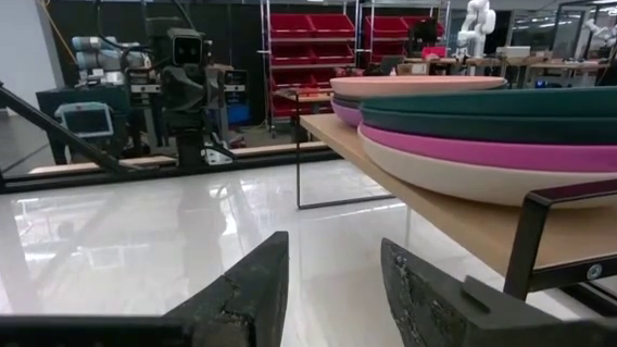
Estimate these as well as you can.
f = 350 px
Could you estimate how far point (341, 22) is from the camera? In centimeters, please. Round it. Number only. 396
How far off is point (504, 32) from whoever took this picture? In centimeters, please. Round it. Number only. 446
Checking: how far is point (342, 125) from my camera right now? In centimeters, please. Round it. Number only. 44
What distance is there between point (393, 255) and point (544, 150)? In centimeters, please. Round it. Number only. 11
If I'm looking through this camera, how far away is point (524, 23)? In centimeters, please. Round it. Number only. 447
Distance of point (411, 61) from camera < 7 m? Yes.
